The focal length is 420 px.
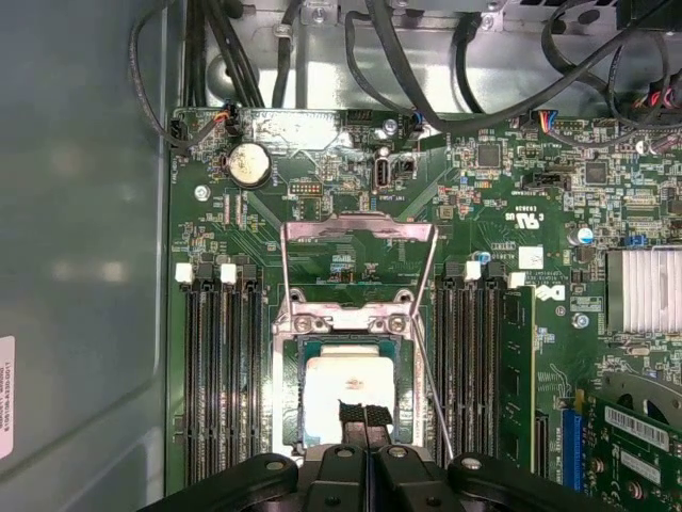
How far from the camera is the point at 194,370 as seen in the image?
206mm

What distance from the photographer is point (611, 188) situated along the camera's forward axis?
0.22m

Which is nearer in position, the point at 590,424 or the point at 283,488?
the point at 283,488

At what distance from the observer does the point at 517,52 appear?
0.772 ft

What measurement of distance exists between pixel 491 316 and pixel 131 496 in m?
0.19

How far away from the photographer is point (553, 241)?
0.721ft

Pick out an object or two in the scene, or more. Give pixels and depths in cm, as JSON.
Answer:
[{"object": "socket", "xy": [285, 398], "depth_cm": 21.0}, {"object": "card", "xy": [639, 428], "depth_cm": 16.9}, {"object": "board", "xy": [501, 236], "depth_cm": 21.9}]

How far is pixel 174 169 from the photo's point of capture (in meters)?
0.21

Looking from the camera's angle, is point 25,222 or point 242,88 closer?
point 25,222

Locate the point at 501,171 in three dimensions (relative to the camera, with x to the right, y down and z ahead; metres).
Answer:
(0.085, -0.047, 0.220)

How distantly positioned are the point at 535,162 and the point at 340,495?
0.20 metres

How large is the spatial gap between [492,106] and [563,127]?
38 mm

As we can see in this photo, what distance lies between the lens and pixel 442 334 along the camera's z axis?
0.21 meters

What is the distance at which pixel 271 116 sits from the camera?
21.5cm

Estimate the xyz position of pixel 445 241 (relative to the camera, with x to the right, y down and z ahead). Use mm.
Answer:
(55, -11, 218)

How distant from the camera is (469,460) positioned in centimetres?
10.4

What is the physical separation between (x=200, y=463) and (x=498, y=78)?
0.845 feet

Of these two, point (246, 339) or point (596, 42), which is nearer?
point (246, 339)
